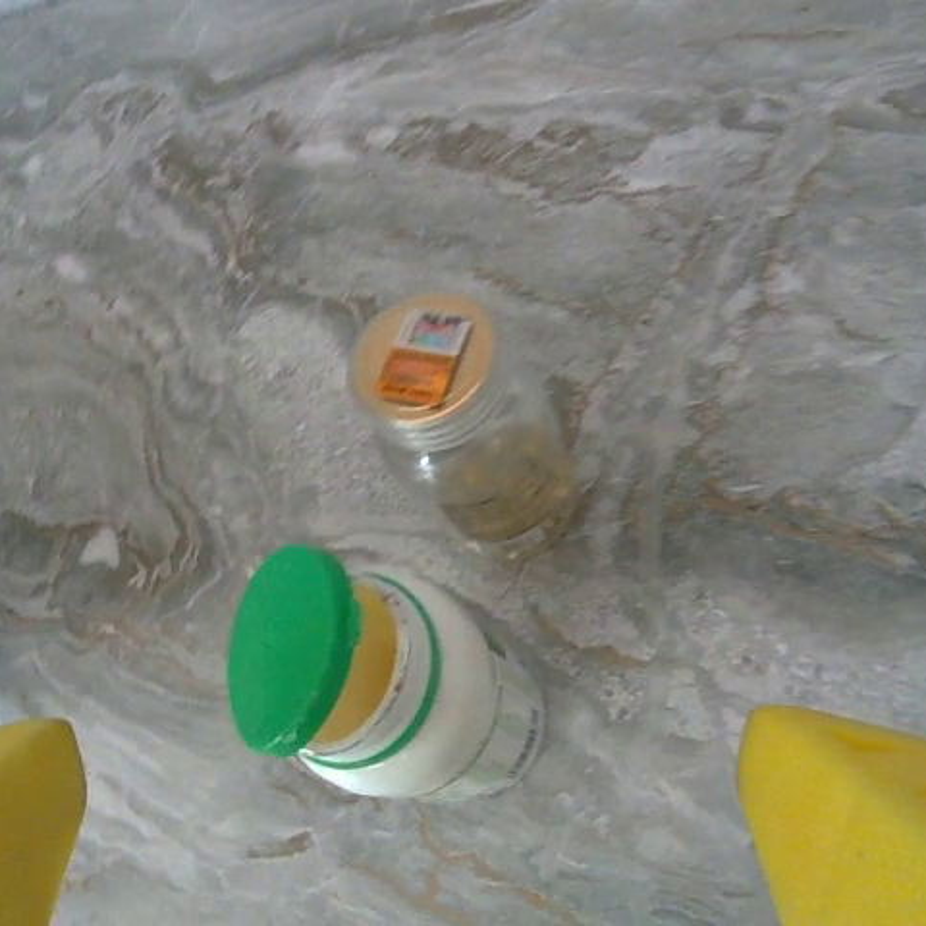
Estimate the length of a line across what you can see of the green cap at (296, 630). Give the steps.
Physical size ≈ 3.7 cm
Edge pixels: (266, 751), (316, 550)
Size in pixels = √((316 − 266)² + (751 − 550)²) = 207 px
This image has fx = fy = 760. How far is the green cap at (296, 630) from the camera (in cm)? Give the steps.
Depth = focal length × physical size / size in pixels = 760 × 3.7 / 207 = 13.6 cm
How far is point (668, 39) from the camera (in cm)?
32.8
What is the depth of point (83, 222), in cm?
42.9
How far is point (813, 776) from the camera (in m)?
0.078
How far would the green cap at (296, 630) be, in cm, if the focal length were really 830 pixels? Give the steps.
Depth = focal length × physical size / size in pixels = 830 × 3.7 / 207 = 14.8 cm
